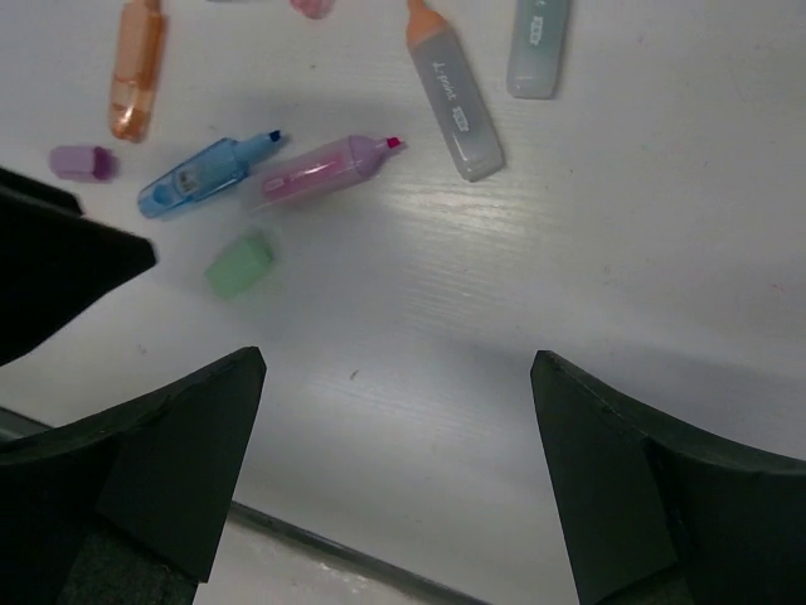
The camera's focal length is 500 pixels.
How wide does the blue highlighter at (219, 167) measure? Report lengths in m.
Something like 0.027 m.
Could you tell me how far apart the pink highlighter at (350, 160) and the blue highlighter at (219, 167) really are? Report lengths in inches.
They're about 3.4 in apart.
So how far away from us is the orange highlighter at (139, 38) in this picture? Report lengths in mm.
308 mm.
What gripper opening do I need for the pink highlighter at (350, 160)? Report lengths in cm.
2.4 cm
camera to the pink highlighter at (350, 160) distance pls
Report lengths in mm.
The camera is 267 mm from the pink highlighter at (350, 160).
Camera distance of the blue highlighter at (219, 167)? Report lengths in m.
0.295 m from the camera.
